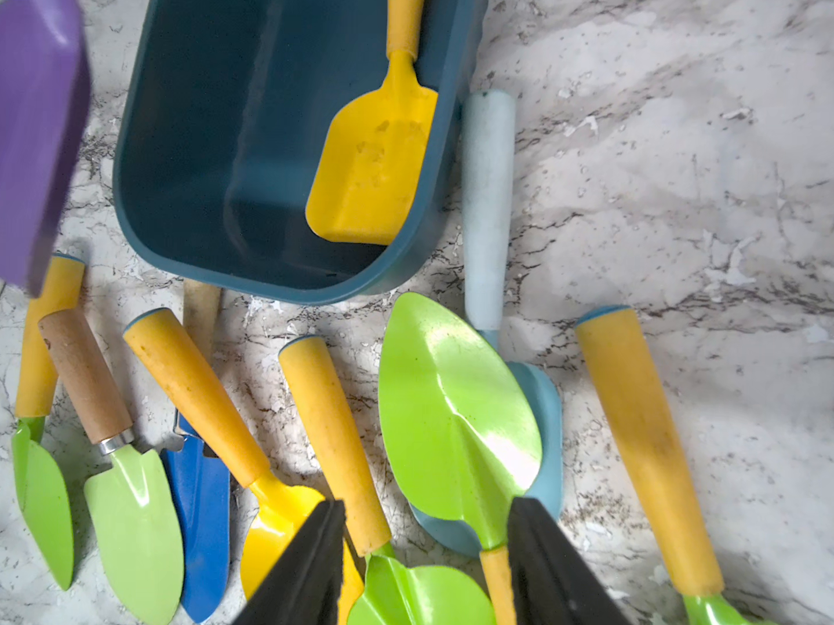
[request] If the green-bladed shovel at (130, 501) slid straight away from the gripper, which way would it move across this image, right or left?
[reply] left
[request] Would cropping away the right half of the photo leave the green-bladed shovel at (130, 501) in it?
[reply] yes
